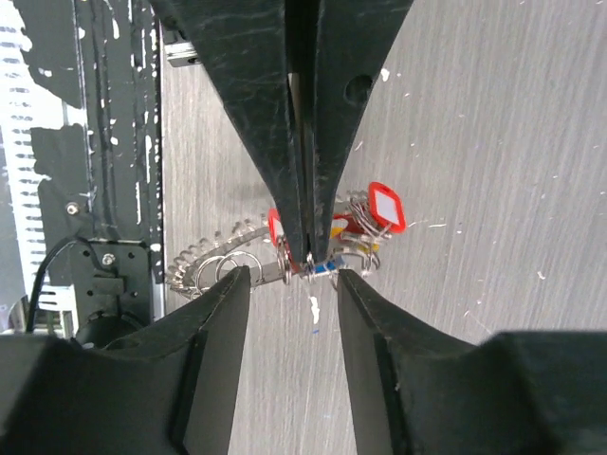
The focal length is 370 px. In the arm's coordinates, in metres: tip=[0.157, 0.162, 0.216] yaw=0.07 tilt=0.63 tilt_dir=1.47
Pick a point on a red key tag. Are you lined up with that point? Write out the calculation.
Red key tag: at (384, 201)
Spot straight below the gripper: (270, 195)
Offset right in the image ≈ 0.047 m
Offset up in the image ≈ 0.025 m
Image right, in the arm's axes = (cos(yaw), sin(yaw)) = (cos(0.07), sin(0.07)) = (0.998, 0.070)
Image up, in the arm's axes = (-sin(yaw), cos(yaw)) = (-0.070, 0.998)
Move = offset right × image right + offset up × image up = 0.047 × (0.998, 0.070) + 0.025 × (-0.070, 0.998) = (0.045, 0.028) m
Target = tip + move = (0.157, 0.162) + (0.045, 0.028) = (0.202, 0.190) m
Length of the move = √(0.045² + 0.028²) = 0.053 m
Lined up (within 0.02 m)? 0.053 ≥ 0.02, so no
